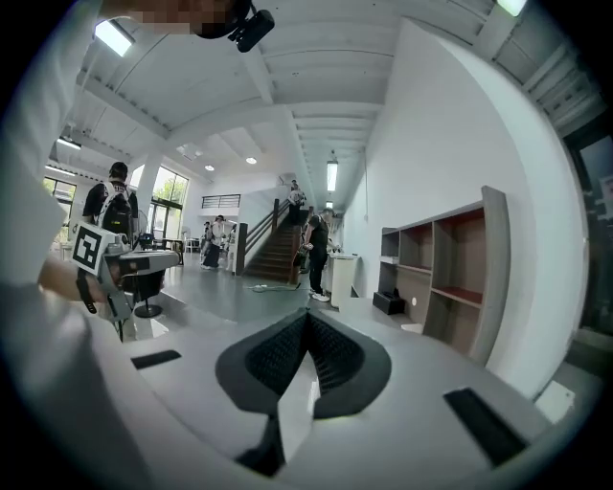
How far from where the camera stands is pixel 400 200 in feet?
3.356

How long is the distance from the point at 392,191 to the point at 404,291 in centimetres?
86.6

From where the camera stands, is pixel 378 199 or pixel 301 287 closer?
pixel 378 199

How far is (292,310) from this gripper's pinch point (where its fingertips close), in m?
1.922

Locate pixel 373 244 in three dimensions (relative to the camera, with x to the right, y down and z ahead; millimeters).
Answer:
(805, 63, 1731)

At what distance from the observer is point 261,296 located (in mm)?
2190

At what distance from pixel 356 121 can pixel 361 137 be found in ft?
1.135

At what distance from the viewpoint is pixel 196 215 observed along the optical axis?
592.8 centimetres

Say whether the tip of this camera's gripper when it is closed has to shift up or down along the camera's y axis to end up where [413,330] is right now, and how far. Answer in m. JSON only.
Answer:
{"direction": "down", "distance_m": 0.417}

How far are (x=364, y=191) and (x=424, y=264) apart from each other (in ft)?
6.229

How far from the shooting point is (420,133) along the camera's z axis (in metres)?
0.646

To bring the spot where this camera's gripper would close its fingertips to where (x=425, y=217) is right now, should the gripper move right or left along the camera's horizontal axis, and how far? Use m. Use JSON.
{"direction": "right", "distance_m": 0.687}

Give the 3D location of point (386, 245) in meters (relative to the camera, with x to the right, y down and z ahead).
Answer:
(0.611, 0.047, 1.063)

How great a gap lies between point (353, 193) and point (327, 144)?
4.823 feet

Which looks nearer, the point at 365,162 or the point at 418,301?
the point at 418,301

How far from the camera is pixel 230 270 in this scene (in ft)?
12.304

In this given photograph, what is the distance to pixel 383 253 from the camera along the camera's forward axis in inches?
41.89

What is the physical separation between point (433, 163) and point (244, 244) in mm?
3767

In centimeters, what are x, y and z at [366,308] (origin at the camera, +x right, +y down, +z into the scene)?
(40.2, 48.7, 92.0)

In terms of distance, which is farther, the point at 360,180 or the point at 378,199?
the point at 360,180

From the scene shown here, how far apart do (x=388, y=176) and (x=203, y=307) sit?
2.579 meters

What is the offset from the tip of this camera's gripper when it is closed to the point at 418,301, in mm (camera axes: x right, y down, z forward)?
(647, 315, 586)

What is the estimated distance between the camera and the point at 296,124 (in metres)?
1.823

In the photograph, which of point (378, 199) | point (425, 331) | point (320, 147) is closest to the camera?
point (425, 331)

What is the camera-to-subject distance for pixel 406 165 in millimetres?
890

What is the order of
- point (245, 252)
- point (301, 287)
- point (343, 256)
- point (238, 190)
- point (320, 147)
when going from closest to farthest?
point (343, 256) → point (320, 147) → point (301, 287) → point (245, 252) → point (238, 190)

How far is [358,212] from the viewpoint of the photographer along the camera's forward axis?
275.0 centimetres
